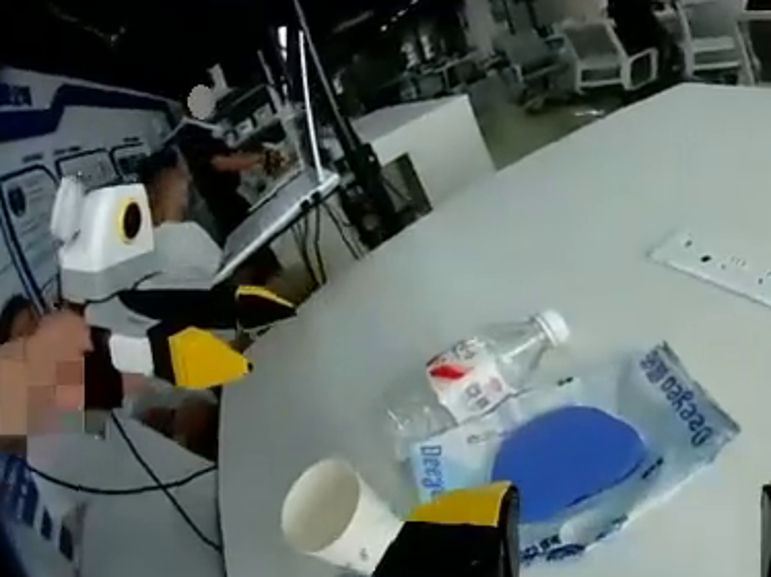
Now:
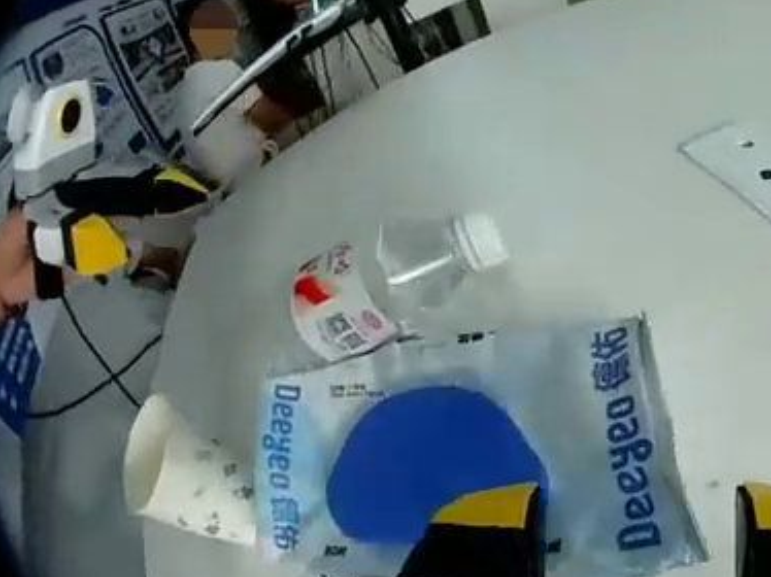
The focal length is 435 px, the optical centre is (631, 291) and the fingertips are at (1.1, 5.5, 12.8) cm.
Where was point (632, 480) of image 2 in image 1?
[688, 412]
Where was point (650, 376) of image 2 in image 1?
[680, 366]
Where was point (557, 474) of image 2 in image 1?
[646, 429]
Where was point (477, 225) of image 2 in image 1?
[551, 317]
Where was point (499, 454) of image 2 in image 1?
[608, 437]
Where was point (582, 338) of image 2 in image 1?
[634, 362]
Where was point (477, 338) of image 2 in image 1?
[569, 381]
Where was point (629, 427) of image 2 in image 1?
[677, 390]
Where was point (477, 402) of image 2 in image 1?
[584, 412]
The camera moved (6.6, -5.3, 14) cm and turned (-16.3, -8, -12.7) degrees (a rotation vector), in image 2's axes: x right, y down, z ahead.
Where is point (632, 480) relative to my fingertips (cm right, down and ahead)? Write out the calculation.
Match in image 1: (688, 412)
Lens distortion: small
Without the rotation = (688, 412) rotated by (16.3, 8, 12.7) degrees = (733, 303)
Disparity in y = 303 - 480 = -177 px
Pixels from centre = 303 - 291 = 12 px
Depth = (focal length * move down - pixels from centre * move ahead) / disparity = (435 * (-5.3) - 12 * 14) / (-177) = (-2305.5 - 168) / (-177) = -2473.5 / (-177) = 14.0 cm
Right of the camera ~ 0.0 cm
Down from the camera ~ 6.5 cm
From the fingertips = (right, down, depth) - fingertips = (0.0, 6.5, 14.0) - (1.1, 5.5, 12.8) = (-1.1, 1.0, 1.2) cm
If I closed now, would that point be between the fingertips? maybe
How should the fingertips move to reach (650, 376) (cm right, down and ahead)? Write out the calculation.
Match in image 1: (680, 366)
Lens distortion: small
Without the rotation = (680, 366) rotated by (16.3, 8, 12.7) degrees = (738, 258)
Disparity in y = 258 - 376 = -118 px
Pixels from centre = 258 - 291 = -33 px
Depth = (focal length * move down - pixels from centre * move ahead) / disparity = (435 * (-5.3) - (-33) * 14) / (-118) = (-2305.5 - (-462)) / (-118) = -1843.5 / (-118) = 15.6 cm
Right of the camera = (x - centre x) * depth / focal length = (650 - 631) * 15.6 / 435 = 0.7 cm
Down from the camera = (y - centre y) * depth / focal length = (376 - 291) * 15.6 / 435 = 3.0 cm
From the fingertips = (right, down, depth) - fingertips = (0.7, 3.0, 15.6) - (1.1, 5.5, 12.8) = (-0.4, -2.5, 2.8) cm
If I closed now, would that point be between the fingertips? no
